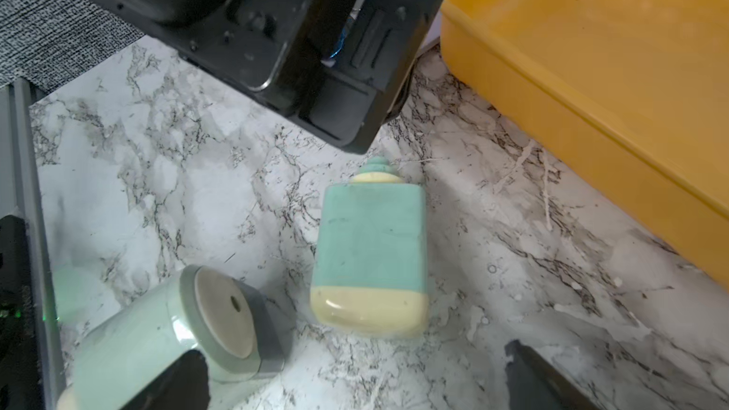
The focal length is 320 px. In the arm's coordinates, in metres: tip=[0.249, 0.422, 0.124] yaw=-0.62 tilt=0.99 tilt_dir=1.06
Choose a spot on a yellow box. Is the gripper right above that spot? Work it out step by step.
Yellow box: pixel (624, 40)
Spot straight below the gripper: (388, 378)
Error right in the picture ≈ 0.212 m
Error up in the picture ≈ 0.236 m
Picture right, in the arm's axes = (cos(yaw), sin(yaw)) = (cos(-0.62), sin(-0.62)) = (0.814, -0.581)
Picture up, in the arm's axes = (-sin(yaw), cos(yaw)) = (0.581, 0.814)
Move = error right × picture right + error up × picture up = 0.212 × (0.814, -0.581) + 0.236 × (0.581, 0.814) = (0.310, 0.069) m
Target = tip + move = (0.249, 0.422) + (0.310, 0.069) = (0.559, 0.491) m
Distance to move = √(0.310² + 0.069²) = 0.318 m
Lined up (within 0.02 m)? 0.318 ≥ 0.02, so no
